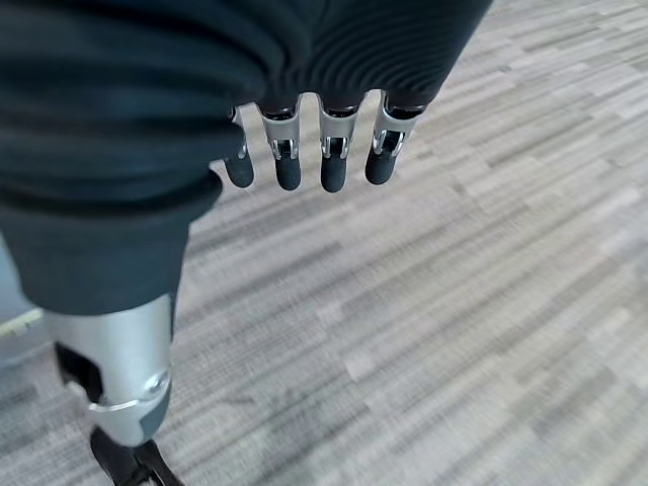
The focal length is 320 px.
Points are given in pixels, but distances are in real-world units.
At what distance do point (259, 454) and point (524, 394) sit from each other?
45.3cm

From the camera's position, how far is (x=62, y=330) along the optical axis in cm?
6.8

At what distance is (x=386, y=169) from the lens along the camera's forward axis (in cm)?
16.7

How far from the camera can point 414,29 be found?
75 mm

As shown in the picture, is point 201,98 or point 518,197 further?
point 518,197

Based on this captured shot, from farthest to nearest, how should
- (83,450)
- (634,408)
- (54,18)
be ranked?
1. (634,408)
2. (83,450)
3. (54,18)

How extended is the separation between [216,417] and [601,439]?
0.637 metres

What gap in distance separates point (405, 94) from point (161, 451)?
0.552 m

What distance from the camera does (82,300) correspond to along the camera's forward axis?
0.199ft

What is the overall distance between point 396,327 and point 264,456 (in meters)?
0.299

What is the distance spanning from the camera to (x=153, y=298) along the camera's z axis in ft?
0.228

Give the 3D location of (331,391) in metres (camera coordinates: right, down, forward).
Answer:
(0.036, 0.217, 0.523)

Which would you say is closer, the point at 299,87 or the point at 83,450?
the point at 299,87

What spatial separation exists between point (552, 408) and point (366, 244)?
42.4 cm

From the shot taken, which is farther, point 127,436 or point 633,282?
point 633,282

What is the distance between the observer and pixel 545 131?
2.720ft

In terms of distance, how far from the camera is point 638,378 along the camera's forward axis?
570mm

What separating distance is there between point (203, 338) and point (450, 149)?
2.284 feet

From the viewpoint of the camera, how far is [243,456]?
1.561ft

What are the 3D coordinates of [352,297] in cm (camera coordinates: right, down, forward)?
(8.1, 7.1, 59.3)

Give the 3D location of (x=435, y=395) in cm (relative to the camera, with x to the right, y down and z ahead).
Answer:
(21.1, 22.8, 53.6)

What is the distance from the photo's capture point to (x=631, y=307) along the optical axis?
24.65 inches

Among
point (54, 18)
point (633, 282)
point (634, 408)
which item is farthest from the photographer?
point (633, 282)
